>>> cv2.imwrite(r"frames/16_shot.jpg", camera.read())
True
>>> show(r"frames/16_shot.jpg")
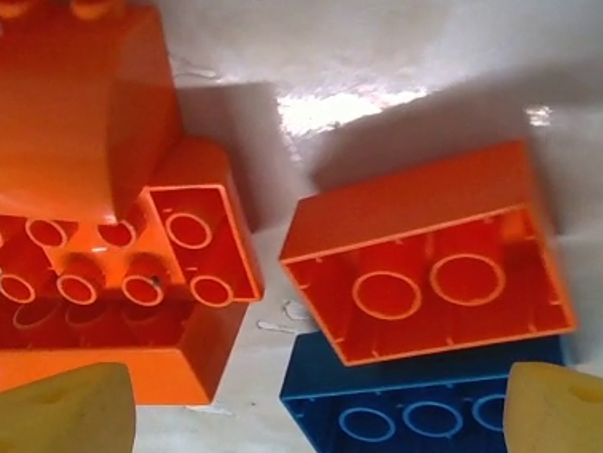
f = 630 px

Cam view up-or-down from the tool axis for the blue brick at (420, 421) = down
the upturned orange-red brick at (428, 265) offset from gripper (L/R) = right: 2.0 cm
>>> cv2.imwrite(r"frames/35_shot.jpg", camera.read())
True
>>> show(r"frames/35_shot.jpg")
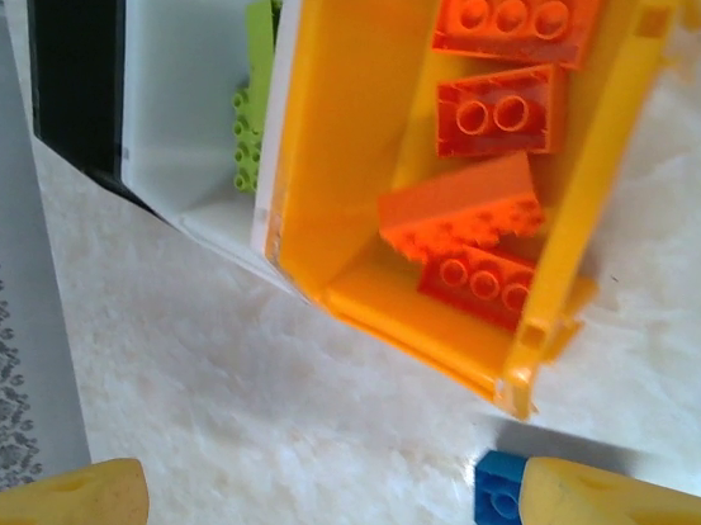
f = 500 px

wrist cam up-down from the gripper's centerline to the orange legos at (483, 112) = up: 5.1 cm
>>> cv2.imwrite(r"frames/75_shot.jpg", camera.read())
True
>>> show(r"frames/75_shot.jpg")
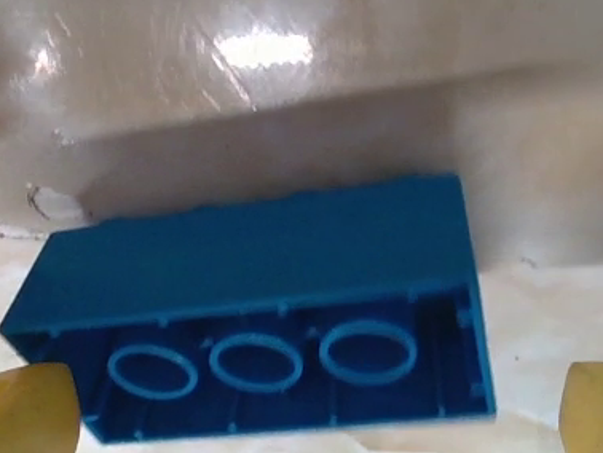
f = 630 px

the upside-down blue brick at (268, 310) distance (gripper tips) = 1.8 cm
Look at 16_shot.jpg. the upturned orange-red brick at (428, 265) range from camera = 11.7 cm
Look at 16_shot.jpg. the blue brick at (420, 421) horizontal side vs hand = right
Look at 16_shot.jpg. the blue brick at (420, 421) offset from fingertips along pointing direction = 3.4 cm
